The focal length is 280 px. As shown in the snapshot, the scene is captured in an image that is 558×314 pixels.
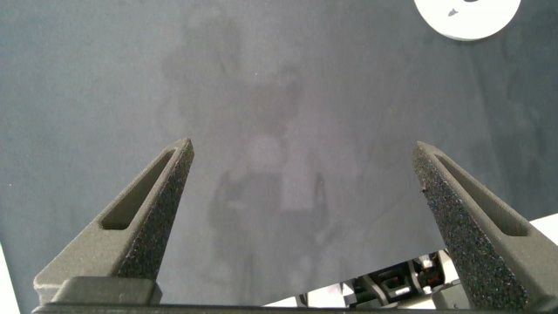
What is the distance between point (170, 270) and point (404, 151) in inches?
12.07

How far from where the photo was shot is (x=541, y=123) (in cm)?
35.8

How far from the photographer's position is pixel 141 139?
31.4 centimetres

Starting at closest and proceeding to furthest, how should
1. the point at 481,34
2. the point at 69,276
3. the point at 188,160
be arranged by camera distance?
1. the point at 69,276
2. the point at 188,160
3. the point at 481,34

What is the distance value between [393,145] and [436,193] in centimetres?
25.0

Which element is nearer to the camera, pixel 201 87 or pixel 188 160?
pixel 188 160

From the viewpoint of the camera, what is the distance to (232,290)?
0.321 m

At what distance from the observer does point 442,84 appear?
0.348 m

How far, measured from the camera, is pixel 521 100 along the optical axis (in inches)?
14.05

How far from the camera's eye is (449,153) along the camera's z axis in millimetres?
347

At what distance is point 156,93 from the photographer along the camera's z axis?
1.039 feet

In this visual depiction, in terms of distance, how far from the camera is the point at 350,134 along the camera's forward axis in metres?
0.336

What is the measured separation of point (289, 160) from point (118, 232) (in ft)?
0.855

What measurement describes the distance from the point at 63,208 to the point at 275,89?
0.268m

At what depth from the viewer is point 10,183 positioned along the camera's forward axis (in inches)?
11.87

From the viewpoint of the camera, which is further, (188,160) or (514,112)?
(514,112)

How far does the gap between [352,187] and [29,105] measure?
1.220ft

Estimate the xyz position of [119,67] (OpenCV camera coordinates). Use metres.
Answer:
(-0.177, -0.099, 0.313)

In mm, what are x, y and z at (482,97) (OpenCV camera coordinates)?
(256, -75, 353)

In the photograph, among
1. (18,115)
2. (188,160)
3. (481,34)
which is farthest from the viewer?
(481,34)

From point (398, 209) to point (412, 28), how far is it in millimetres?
223

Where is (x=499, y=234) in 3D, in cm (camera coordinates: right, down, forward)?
(6.1, 2.2, 7.8)

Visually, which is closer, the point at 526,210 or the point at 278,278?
the point at 278,278
